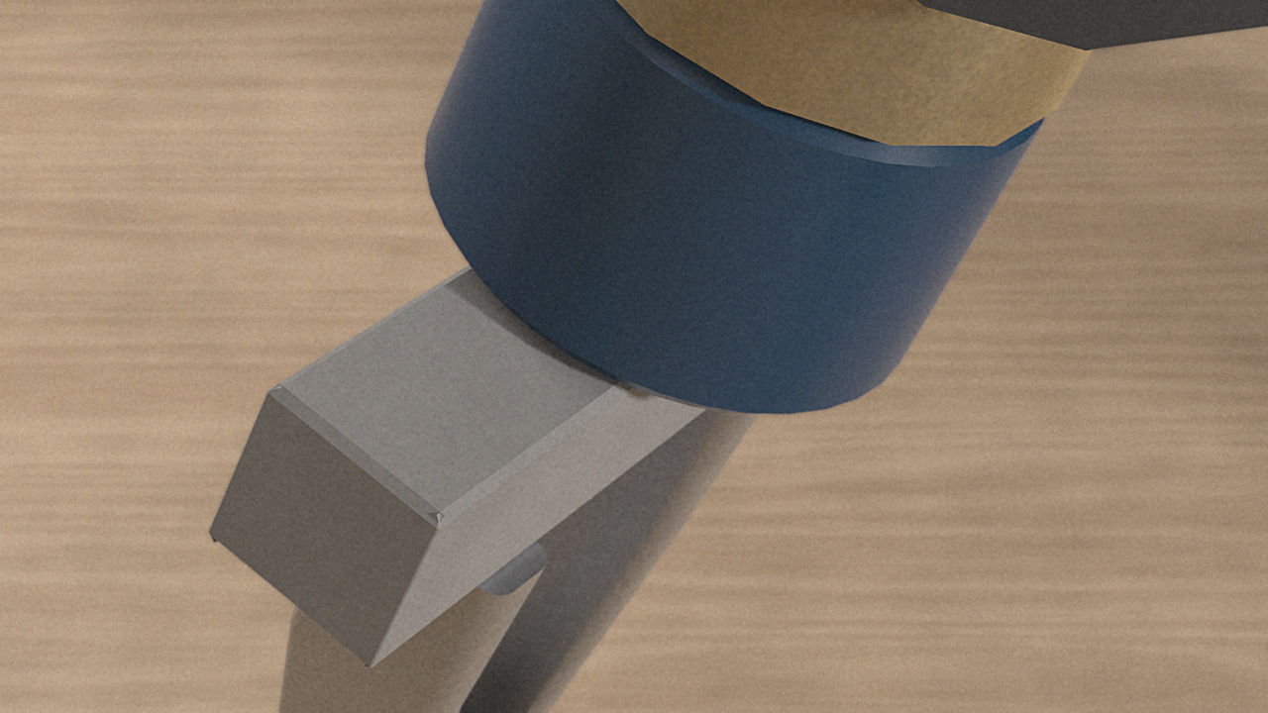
the spot at pixel [686, 533] vs the spot at pixel [985, 47] depth delta - 31 centimeters
the spot at pixel [834, 570] to the spot at pixel [627, 560] straight line - 20 centimeters
distance camera to the spot at pixel [429, 386] - 35 centimeters
camera range to the spot at pixel [565, 529] - 45 centimeters
measured depth of the spot at pixel [834, 570] - 64 centimeters
